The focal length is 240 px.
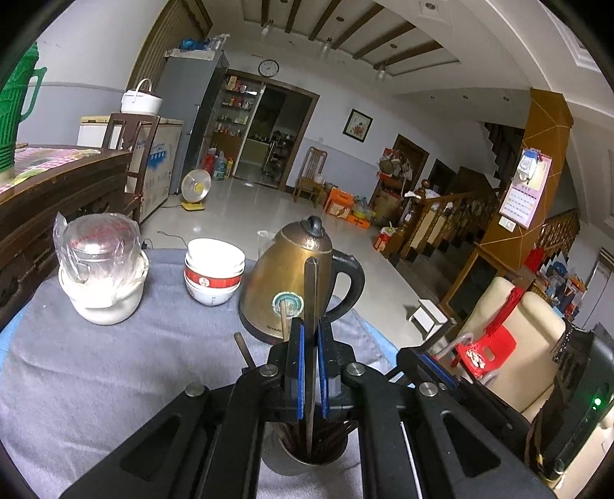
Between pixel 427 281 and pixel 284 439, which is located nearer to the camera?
pixel 284 439

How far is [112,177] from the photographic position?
49.8 centimetres

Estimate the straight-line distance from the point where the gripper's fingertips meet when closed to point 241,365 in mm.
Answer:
283

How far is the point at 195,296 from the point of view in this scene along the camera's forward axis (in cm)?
41.2

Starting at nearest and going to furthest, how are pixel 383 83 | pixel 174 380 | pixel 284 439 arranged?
pixel 284 439, pixel 174 380, pixel 383 83

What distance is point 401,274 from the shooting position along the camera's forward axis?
2832mm

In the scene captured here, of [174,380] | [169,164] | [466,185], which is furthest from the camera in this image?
[466,185]

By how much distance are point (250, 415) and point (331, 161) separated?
472.0 cm

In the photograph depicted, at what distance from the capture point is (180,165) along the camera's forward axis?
219.2 cm

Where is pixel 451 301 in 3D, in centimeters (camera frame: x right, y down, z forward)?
(149.1, 38.9, 205.8)

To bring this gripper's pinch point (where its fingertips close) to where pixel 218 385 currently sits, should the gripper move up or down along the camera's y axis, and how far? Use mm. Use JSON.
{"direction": "down", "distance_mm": 150}

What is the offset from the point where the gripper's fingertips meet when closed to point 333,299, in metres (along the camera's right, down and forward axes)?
(0.075, 0.062, 0.499)

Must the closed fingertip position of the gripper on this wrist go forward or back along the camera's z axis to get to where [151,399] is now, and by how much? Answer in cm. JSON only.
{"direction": "forward", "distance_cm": 10.3}

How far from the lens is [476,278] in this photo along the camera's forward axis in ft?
6.235

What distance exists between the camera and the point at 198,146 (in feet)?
8.480

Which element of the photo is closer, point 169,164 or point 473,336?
point 473,336

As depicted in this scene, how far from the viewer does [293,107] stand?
383.7cm

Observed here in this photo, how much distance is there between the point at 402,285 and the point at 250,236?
1750 millimetres

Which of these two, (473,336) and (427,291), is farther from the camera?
(427,291)

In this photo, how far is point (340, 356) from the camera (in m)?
0.091

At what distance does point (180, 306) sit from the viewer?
0.408 meters

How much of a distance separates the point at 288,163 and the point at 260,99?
141.2cm

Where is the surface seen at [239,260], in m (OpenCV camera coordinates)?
(-0.123, -0.005, 0.426)

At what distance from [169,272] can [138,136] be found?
3.836ft

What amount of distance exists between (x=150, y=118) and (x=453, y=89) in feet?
13.390

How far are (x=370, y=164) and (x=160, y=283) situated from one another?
4790 mm

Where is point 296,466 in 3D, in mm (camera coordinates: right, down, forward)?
(-10, 216, 182)
